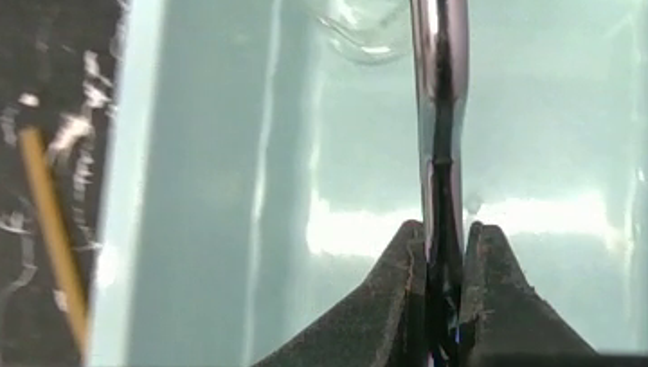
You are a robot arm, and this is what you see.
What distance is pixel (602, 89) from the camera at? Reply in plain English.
The depth of pixel (602, 89) is 35.2 cm.
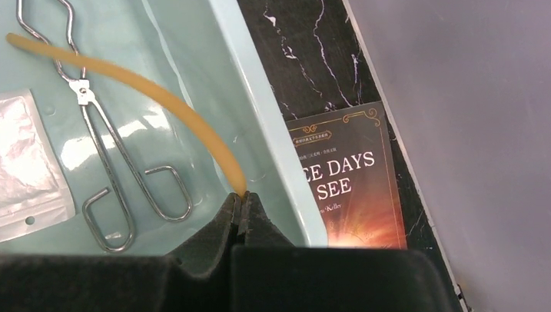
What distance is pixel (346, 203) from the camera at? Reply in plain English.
The depth of pixel (346, 203) is 31.2 cm.
